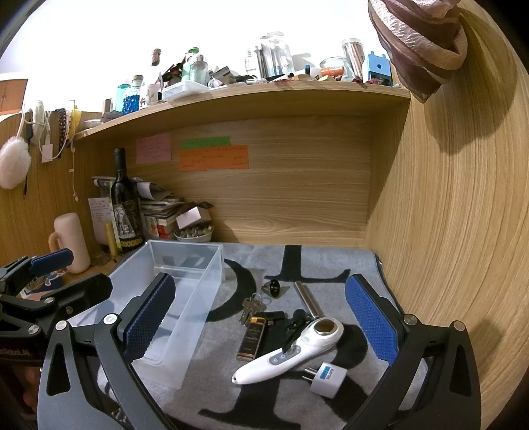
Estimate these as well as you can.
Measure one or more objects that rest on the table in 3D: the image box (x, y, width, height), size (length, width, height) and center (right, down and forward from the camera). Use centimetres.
- white handheld device: [232, 317, 112, 68]; [14.4, 3.5, 3.1]; [3.1, 16.5, 19.7] cm

